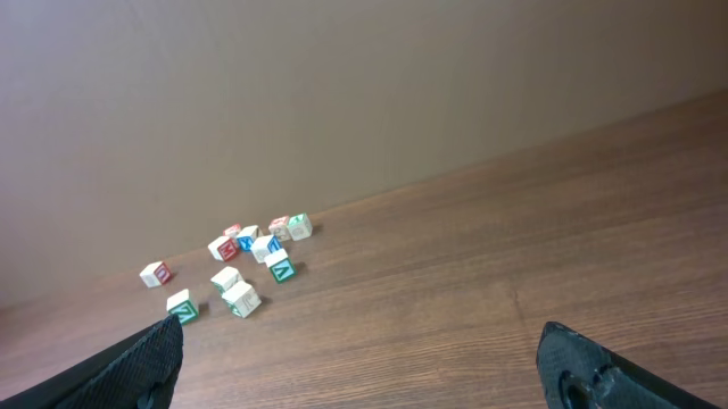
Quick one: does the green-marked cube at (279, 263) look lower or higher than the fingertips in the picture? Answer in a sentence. The green-marked cube at (279, 263) is higher in the picture.
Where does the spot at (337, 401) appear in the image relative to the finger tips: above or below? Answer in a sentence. The spot at (337, 401) appears below the finger tips in the image.
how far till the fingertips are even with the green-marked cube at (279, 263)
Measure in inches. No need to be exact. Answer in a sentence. The along-axis distance from the fingertips to the green-marked cube at (279, 263) works out to 14 inches.
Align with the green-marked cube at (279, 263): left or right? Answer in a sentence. The side of the gripper that the green-marked cube at (279, 263) is on is the left.
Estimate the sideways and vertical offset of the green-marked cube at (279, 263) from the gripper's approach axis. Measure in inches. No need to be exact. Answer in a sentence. To center the green-marked cube at (279, 263) on the tool axis, the gripper moves 4 inches to the left and 8 inches down.
